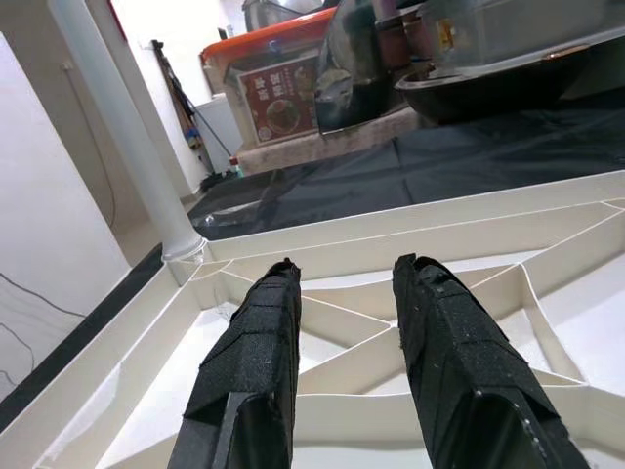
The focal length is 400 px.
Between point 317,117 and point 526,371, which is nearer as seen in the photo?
point 526,371

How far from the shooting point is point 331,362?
0.775 ft

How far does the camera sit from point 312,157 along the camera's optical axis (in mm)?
1138

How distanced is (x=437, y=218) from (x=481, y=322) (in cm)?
33.3

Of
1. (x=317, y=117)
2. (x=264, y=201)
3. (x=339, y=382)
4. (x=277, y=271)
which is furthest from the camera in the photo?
(x=317, y=117)

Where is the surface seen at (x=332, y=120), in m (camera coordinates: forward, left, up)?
(1.109, -0.045, 0.301)

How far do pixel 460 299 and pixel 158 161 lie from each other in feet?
1.363

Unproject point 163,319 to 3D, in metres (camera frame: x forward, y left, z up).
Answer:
(0.355, 0.135, -0.079)

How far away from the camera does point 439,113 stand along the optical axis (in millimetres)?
839

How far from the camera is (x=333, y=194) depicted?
622 millimetres

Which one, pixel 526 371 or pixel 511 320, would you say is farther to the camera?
pixel 511 320

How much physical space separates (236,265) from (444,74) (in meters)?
0.679

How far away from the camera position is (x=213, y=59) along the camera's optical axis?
107.1 cm

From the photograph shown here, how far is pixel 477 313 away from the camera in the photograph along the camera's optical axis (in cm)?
7.5

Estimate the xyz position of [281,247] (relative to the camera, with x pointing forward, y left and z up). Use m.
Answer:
(0.440, 0.037, -0.019)

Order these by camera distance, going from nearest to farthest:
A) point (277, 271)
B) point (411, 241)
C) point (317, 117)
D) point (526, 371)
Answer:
point (526, 371) → point (277, 271) → point (411, 241) → point (317, 117)

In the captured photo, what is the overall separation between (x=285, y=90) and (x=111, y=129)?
75.7 centimetres

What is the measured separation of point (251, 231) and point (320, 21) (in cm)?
72.0

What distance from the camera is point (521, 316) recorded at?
0.879 feet

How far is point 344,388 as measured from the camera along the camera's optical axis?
23.9cm

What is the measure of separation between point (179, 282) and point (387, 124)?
825 mm

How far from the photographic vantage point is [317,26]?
104.0cm
